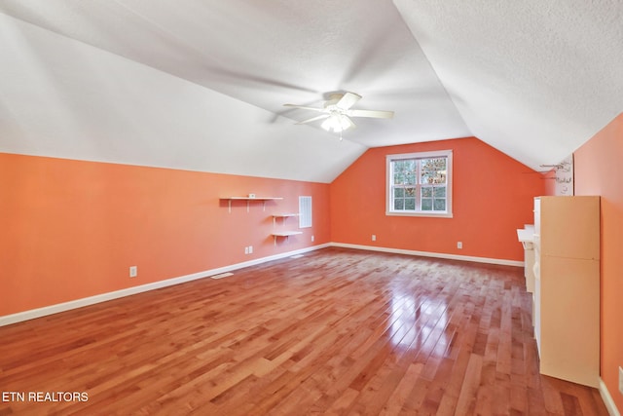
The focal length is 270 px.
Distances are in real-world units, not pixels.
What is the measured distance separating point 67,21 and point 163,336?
2.67 metres

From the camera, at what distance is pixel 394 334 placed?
8.60ft

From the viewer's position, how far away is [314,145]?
5.52m

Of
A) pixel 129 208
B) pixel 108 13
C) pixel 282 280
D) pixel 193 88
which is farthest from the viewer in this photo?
pixel 282 280

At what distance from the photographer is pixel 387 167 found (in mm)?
6531

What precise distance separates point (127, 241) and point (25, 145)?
4.84ft

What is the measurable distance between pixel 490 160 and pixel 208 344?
18.7ft

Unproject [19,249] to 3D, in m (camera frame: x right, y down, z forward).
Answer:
(-3.11, 0.45, 2.91)

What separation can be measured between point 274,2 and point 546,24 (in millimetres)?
1460

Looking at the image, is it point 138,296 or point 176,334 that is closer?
point 176,334

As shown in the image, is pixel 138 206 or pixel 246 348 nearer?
pixel 246 348

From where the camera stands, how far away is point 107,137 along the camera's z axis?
3227mm

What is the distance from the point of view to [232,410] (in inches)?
65.4

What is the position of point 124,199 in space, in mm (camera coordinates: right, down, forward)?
(-2532, -118, 3680)

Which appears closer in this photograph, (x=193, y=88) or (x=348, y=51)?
(x=348, y=51)

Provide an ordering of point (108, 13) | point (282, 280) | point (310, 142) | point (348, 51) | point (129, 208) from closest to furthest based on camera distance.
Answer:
point (108, 13)
point (348, 51)
point (129, 208)
point (282, 280)
point (310, 142)

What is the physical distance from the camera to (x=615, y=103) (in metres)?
1.43

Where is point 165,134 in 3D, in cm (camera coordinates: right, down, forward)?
(-191, -96, 358)

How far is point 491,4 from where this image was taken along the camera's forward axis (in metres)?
1.18

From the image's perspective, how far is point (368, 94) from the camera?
3.35m

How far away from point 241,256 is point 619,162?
4.94m

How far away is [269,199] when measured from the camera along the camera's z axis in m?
5.66

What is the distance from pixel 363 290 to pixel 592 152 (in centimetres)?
280
